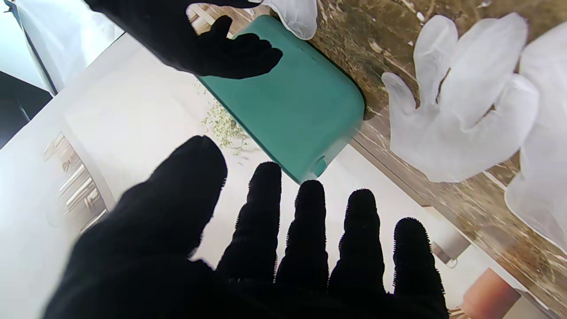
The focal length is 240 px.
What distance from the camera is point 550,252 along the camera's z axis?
0.830 feet

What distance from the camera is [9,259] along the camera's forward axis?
0.85 m

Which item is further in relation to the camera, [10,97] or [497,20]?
[10,97]

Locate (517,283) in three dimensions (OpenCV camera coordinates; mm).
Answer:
(430, 224, 442)

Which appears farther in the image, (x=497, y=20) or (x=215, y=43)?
(x=215, y=43)

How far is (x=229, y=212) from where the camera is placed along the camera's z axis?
68.7 cm

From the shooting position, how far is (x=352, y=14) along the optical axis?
0.22 metres

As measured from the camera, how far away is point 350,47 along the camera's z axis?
0.26m

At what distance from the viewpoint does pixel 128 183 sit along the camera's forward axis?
796 mm

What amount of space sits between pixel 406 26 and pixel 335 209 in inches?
18.92

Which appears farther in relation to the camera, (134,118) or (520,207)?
(134,118)

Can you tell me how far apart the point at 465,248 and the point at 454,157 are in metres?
0.40

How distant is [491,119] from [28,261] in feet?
4.20

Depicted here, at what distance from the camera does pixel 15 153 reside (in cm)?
100.1

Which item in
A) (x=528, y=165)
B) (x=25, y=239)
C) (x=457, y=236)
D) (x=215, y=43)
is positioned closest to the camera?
(x=528, y=165)

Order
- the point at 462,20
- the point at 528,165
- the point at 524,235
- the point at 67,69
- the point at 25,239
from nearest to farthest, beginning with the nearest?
the point at 462,20 → the point at 528,165 → the point at 524,235 → the point at 25,239 → the point at 67,69

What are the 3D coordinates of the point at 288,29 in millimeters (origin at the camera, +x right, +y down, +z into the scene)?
(2, -187, 335)

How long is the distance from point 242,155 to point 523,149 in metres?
0.62

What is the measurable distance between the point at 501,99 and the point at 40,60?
2.88 metres

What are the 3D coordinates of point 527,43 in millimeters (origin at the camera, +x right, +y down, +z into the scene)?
(127, -63, 125)

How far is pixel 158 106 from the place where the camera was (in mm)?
849

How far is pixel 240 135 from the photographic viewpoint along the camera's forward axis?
0.73 metres

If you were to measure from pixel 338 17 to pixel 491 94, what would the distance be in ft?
0.50
